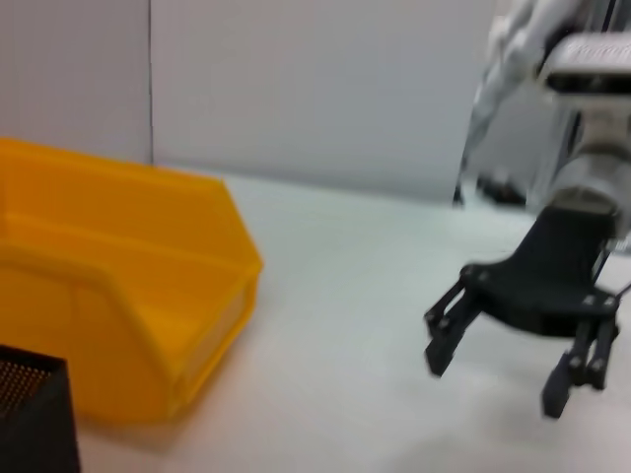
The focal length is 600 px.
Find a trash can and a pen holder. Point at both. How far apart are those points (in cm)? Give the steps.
Trash can: at (119, 326), depth ≈ 31.4 cm
Pen holder: at (35, 415), depth ≈ 23.0 cm
Offset in the image plane ≈ 2.2 cm
Depth offset = 31.4 - 23.0 = 8.4 cm
Distance = √(offset in the image plane² + depth offset²) = √(2.2² + 8.4²) = 8.7 cm
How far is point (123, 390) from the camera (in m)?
0.34
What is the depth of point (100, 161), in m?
0.43
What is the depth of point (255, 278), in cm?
42.8
